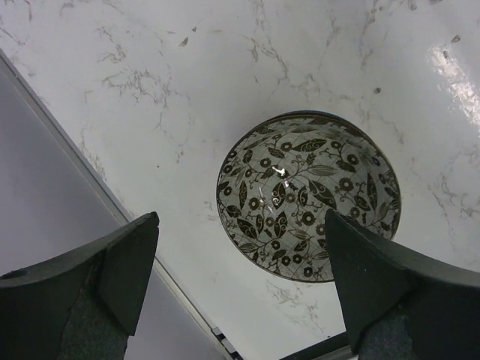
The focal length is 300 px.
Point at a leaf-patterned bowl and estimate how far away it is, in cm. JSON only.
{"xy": [305, 163], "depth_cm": 22.6}
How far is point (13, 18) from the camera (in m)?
0.31
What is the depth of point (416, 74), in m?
0.23
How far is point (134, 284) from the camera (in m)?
0.12
